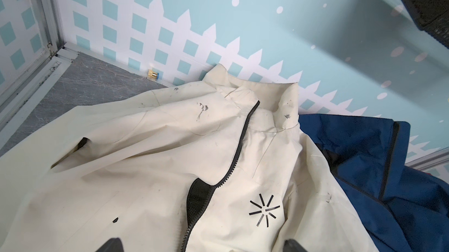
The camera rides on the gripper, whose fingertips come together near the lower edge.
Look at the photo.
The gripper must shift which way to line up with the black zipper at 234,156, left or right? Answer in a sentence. For the black zipper at 234,156, it's right.
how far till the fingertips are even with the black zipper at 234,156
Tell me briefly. 189 millimetres along the approach axis.
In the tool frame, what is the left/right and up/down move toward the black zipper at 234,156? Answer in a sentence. Move the gripper 53 millimetres right and 56 millimetres down.
